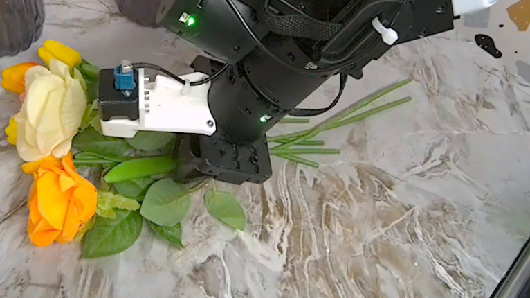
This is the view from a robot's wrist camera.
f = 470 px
If the robot turned its wrist camera as little as possible so that the orange bloom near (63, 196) just slipped out of view, would it turn left or right?
right
To hold on to the orange bloom with a single half-width crop, which side should I cut away, left or right?
right
Going from the bottom of the image toward the top, which do you get to later: the orange bloom or the white rose near (54, 103)?
the white rose
